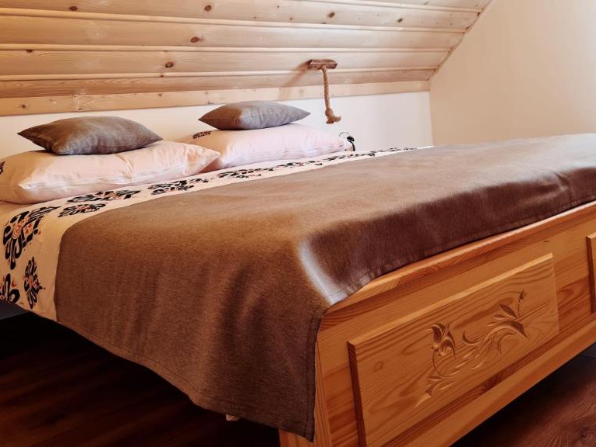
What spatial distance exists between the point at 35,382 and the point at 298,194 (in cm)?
128

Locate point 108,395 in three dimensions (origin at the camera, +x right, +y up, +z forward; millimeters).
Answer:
(-578, -526, 1911)

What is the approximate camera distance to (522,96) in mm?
3869

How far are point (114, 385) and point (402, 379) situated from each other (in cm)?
123

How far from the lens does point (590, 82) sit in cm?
352

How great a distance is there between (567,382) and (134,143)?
1750 mm

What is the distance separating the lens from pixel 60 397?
1945 millimetres

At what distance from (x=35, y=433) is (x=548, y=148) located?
5.45ft

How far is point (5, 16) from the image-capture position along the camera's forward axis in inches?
90.4

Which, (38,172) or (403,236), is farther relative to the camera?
(38,172)

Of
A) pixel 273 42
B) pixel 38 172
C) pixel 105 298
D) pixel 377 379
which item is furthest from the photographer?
pixel 273 42

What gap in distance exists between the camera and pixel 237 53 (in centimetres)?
308

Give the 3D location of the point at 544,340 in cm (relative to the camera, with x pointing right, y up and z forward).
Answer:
(56, -26, 135)

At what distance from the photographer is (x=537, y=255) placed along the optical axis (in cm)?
135

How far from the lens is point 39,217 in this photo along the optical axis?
187 cm

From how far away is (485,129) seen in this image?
163 inches

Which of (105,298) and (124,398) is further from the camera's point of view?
(124,398)

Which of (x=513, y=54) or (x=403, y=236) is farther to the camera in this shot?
(x=513, y=54)

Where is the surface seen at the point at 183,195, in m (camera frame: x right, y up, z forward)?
(-0.32, 0.08, 1.75)

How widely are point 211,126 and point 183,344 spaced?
2180mm

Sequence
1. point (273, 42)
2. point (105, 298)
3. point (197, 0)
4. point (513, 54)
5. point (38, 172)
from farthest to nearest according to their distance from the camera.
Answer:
point (513, 54) > point (273, 42) > point (197, 0) > point (38, 172) > point (105, 298)

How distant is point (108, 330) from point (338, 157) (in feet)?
5.08

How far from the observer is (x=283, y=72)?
3.41 metres
